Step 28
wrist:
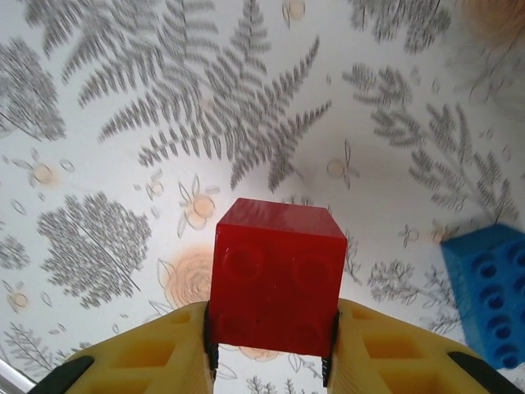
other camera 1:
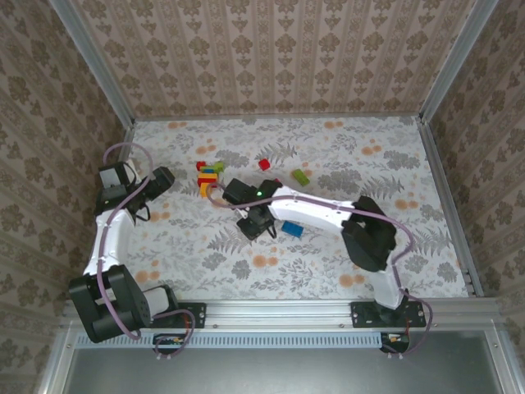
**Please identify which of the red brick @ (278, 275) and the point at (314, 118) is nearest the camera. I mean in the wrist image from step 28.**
the red brick @ (278, 275)

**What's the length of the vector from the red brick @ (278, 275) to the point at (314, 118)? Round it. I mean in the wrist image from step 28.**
9 cm

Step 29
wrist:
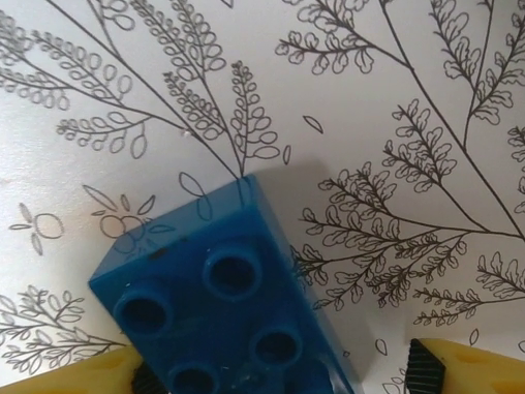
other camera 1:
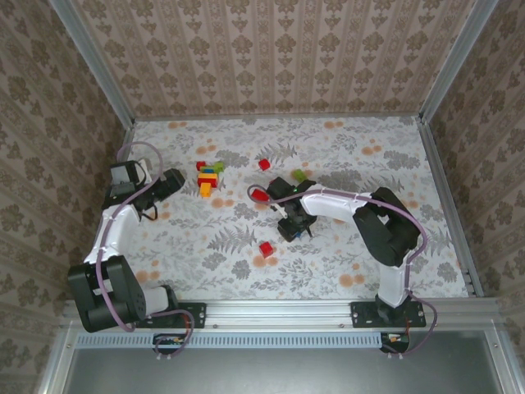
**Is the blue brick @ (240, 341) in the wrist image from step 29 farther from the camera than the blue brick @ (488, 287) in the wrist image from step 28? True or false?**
false

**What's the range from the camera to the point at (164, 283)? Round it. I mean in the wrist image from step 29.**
7 cm

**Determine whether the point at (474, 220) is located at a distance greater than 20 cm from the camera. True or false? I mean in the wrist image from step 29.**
false

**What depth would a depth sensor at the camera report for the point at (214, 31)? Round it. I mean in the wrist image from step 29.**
7 cm

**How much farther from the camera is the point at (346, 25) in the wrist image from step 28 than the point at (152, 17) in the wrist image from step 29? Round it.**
7 cm

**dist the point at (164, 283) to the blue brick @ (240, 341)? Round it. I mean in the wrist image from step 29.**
2 cm

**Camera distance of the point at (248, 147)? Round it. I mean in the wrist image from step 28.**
15 cm

